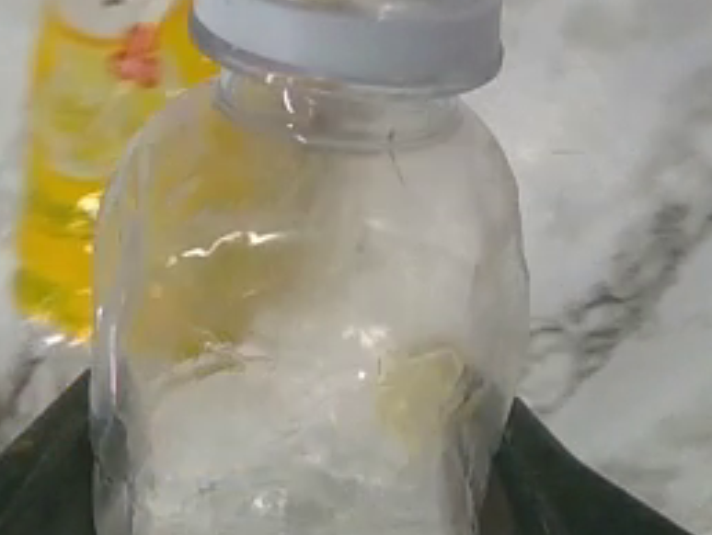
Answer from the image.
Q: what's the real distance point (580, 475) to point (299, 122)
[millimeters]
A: 50
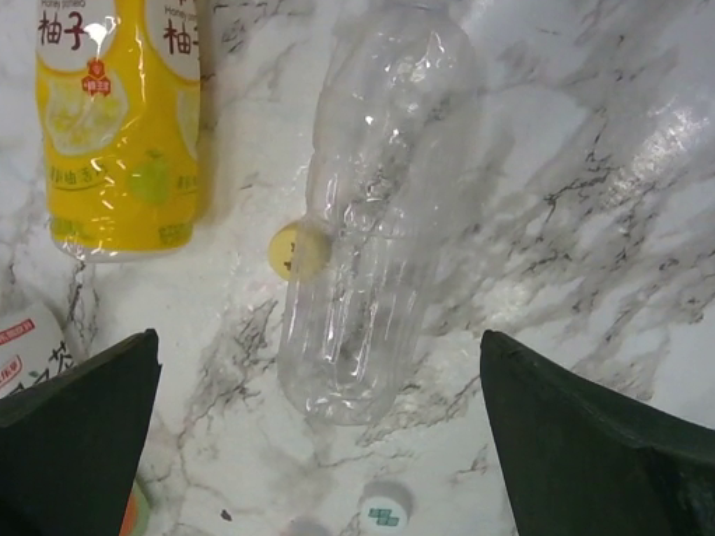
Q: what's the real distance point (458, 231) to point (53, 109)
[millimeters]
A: 197
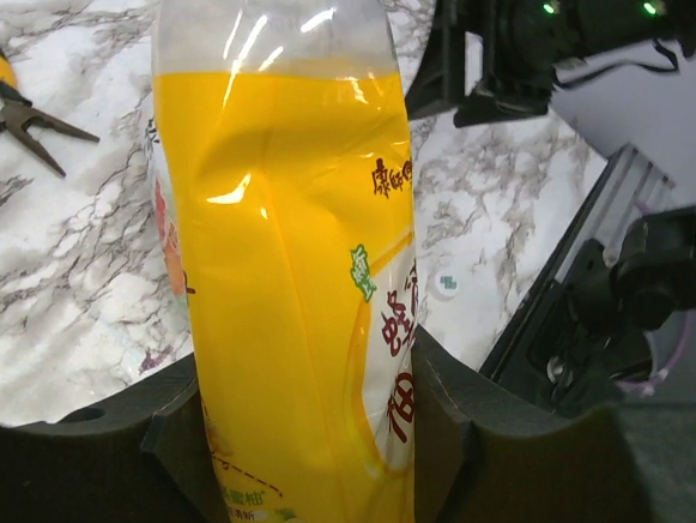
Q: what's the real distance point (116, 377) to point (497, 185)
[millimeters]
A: 438
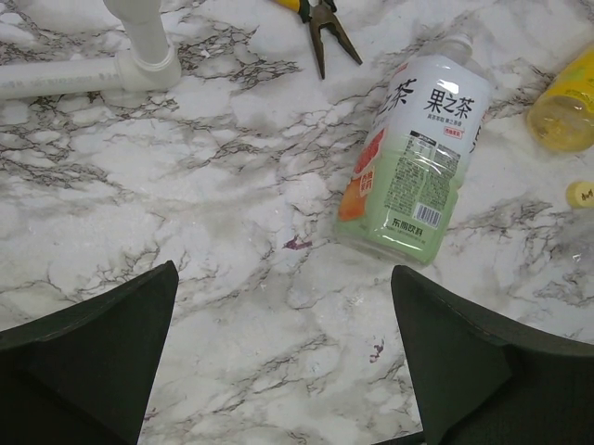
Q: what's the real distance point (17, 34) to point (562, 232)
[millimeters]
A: 572
